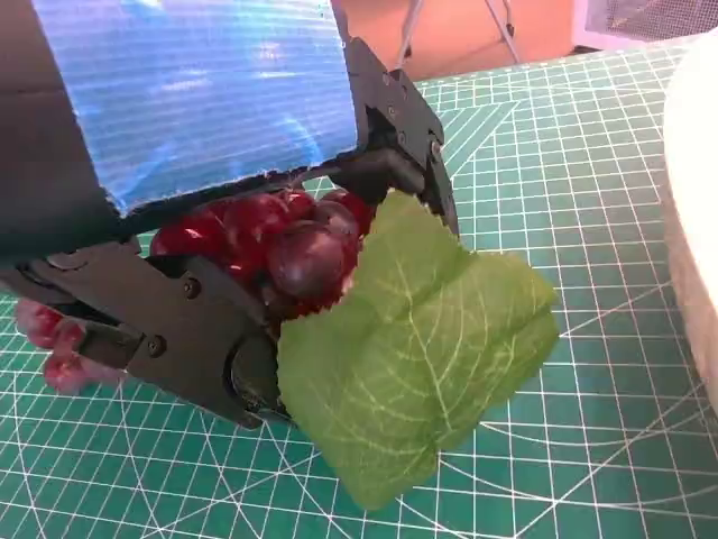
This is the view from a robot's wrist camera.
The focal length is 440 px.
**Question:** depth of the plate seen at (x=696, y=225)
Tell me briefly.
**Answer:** Roughly 3.4 inches from the viewpoint.

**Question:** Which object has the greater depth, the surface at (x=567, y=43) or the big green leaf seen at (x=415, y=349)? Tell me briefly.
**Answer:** The surface at (x=567, y=43) is the farther one.

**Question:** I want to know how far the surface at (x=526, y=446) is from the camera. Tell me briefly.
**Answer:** About 4.7 inches.

